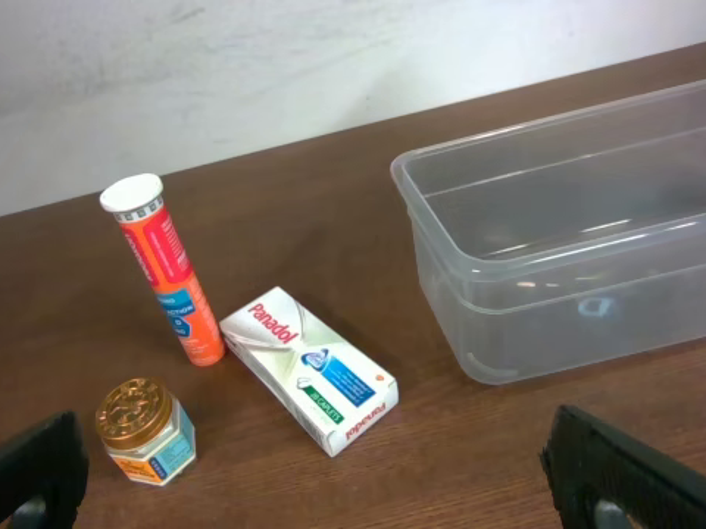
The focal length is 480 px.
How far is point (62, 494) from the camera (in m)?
0.087
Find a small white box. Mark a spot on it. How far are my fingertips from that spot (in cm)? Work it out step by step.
Where the fingertips would meet: pixel (315, 435), depth ≈ 9.5 cm
Small white box: pixel (334, 388), depth ≈ 26.7 cm
Ahead = object depth - fingertip depth = 26.7 - 9.5 = 17.2 cm
Right of the fingertips ≈ 0.9 cm
Down from the fingertips ≈ 3.5 cm
Distance = √(ahead² + right² + down²) = √(17.2² + 0.9² + 3.5²) = 17.6 cm
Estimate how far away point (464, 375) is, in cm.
28.8
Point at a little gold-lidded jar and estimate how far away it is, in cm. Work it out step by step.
Position in the image: (144, 425)
Edge pixels: (114, 391), (179, 471)
Size in pixels = √((179 - 114)² + (471 - 391)²) = 103 px
Physical size ≈ 5.6 cm
Depth = focal length · physical size / size in pixels = 480 · 5.6 / 103 = 26.1 cm
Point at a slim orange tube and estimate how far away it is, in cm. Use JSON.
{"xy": [131, 199], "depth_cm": 25.5}
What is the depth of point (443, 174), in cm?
30.7
